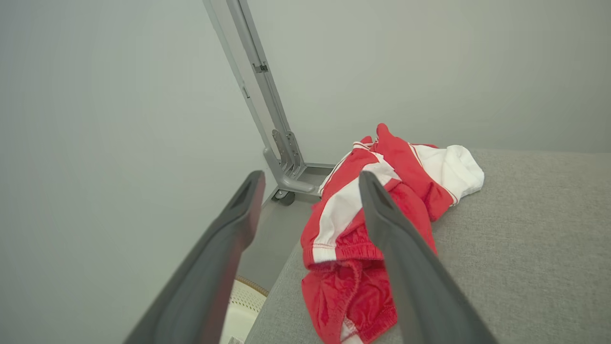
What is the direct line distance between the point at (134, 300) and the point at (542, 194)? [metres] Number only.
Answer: 0.681
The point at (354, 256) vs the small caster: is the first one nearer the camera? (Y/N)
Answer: Y
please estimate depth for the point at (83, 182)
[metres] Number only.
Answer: 0.356
